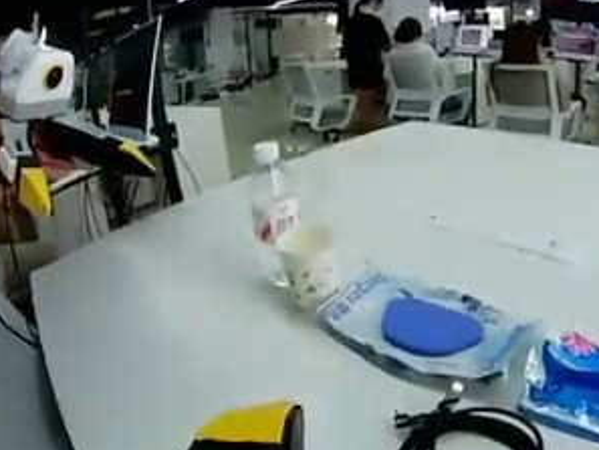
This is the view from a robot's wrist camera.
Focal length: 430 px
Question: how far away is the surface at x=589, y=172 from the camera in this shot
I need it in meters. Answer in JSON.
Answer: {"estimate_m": 0.726}

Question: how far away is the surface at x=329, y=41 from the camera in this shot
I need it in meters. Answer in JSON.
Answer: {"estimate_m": 5.747}

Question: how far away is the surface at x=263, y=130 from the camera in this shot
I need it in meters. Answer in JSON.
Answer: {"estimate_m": 4.780}

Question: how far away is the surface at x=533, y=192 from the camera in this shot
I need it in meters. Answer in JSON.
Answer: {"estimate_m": 0.678}

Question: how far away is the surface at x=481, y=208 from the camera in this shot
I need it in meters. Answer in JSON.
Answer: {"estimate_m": 0.654}

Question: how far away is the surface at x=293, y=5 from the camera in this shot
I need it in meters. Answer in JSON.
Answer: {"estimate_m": 5.546}

